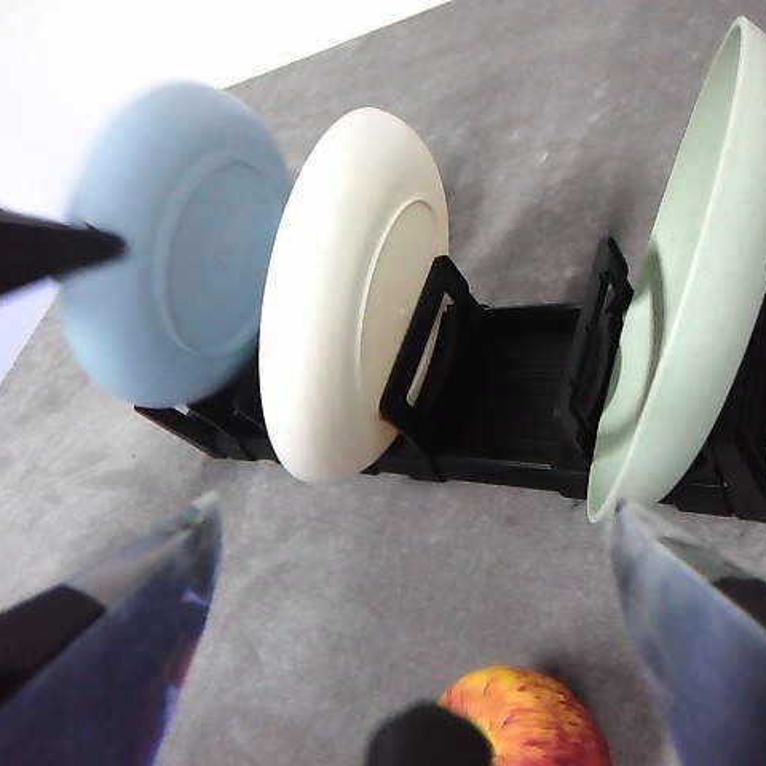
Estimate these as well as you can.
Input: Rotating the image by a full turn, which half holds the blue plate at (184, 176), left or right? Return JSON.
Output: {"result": "left"}
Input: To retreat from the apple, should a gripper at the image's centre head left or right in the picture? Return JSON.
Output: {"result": "left"}
